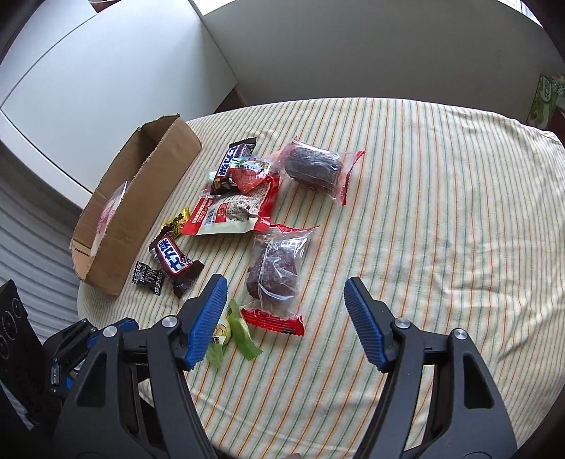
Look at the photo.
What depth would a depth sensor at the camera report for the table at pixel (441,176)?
15.5 cm.
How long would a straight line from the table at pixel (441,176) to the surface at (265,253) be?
16.8 cm.
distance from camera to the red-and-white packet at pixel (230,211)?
19.5 cm.
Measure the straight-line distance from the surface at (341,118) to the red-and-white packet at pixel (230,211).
16.3 cm.
